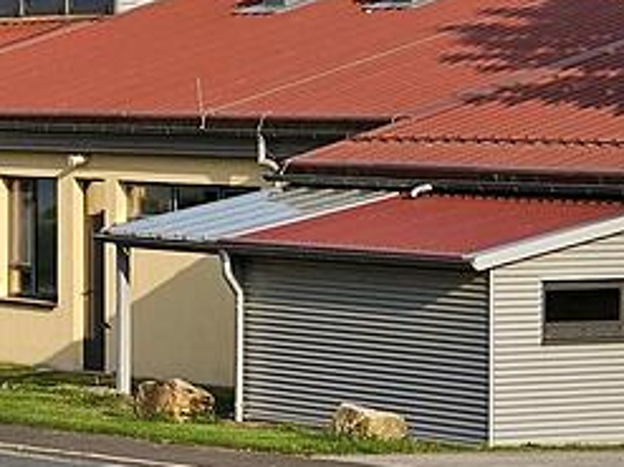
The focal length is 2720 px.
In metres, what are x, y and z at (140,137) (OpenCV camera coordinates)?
(-2.34, -1.31, 37.11)

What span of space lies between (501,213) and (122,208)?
933 centimetres

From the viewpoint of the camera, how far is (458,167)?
31084 millimetres

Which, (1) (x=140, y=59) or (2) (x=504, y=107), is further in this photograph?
(1) (x=140, y=59)

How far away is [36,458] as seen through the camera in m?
26.0

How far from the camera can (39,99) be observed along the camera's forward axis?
3997cm

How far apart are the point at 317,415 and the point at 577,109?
212 inches

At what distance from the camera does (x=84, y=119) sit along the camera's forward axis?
37852 millimetres

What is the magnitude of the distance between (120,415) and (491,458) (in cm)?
567

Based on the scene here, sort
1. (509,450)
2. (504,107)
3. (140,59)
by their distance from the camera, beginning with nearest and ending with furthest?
(509,450)
(504,107)
(140,59)

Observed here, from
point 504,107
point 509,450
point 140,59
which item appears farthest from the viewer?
point 140,59

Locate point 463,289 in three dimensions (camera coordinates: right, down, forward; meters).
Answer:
(1.51, 0.56, 27.54)

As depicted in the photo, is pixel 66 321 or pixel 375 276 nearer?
pixel 375 276

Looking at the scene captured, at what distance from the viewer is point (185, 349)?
35858 millimetres

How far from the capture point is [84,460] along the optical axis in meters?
25.8

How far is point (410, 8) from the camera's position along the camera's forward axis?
4232 centimetres

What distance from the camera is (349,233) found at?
2932 cm

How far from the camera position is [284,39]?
42.0 meters

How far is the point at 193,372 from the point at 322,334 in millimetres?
6414

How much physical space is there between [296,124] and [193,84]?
4.28 meters

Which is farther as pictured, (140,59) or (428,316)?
(140,59)

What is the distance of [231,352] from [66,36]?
1325cm

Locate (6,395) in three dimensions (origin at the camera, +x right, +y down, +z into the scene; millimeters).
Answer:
(-3743, 1988, 33296)
